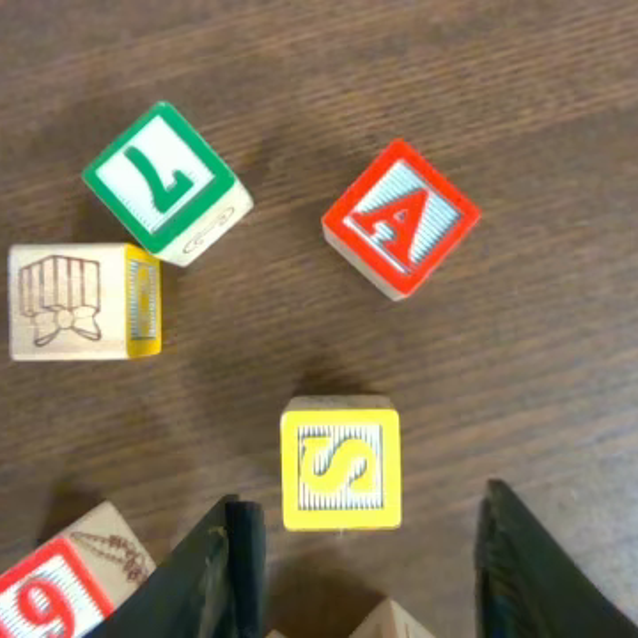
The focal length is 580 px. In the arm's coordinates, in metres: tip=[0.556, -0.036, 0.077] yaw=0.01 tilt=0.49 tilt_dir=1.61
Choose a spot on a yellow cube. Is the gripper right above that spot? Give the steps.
Yellow cube: at (341, 463)
Going straight down, the gripper lands at: (346, 458)
Error right in the picture ≈ -0.001 m
Error up in the picture ≈ -0.001 m
Picture right, in the arm's axes = (cos(yaw), sin(yaw)) = (cos(0.01), sin(0.01)) = (1.000, 0.010)
Picture up, in the arm's axes = (-sin(yaw), cos(yaw)) = (-0.010, 1.000)
Move = error right * picture right + error up * picture up = -0.001 * (1.000, 0.010) + (-0.001) * (-0.010, 1.000) = (-0.001, -0.001) m
Goal = tip + move = (0.556, -0.036) + (-0.001, -0.001) = (0.555, -0.037) m
Length of the move = sqrt((-0.001)^2 + (-0.001)^2) = 0.001 m
Lined up (within 0.02 m)? 0.001 < 0.02, so yes
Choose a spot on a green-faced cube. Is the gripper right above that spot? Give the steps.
Green-faced cube: at (160, 178)
Going straight down, the gripper lands at: (346, 458)
Error right in the picture ≈ -0.049 m
Error up in the picture ≈ 0.072 m
Picture right, in the arm's axes = (cos(yaw), sin(yaw)) = (cos(0.01), sin(0.01)) = (1.000, 0.010)
Picture up, in the arm's axes = (-sin(yaw), cos(yaw)) = (-0.010, 1.000)
Move = error right * picture right + error up * picture up = -0.049 * (1.000, 0.010) + 0.072 * (-0.010, 1.000) = (-0.050, 0.072) m
Goal = tip + move = (0.556, -0.036) + (-0.050, 0.072) = (0.506, 0.036) m
Length of the move = sqrt((-0.050)^2 + 0.072^2) = 0.088 m
Lined up (within 0.02 m)? 0.088 >= 0.02, so no
